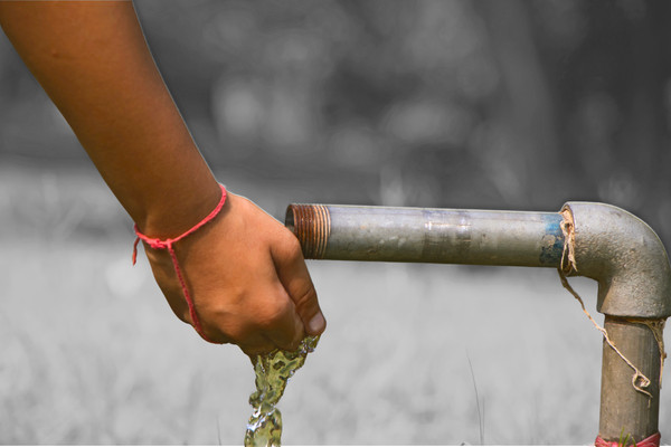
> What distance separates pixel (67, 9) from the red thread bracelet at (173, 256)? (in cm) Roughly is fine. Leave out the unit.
15
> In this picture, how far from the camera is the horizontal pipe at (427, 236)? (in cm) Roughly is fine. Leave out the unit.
76
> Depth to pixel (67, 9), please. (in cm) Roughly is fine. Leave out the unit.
68
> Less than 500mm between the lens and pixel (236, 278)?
No
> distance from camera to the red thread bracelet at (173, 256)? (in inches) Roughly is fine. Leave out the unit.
28
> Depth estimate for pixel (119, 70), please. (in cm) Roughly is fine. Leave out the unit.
69
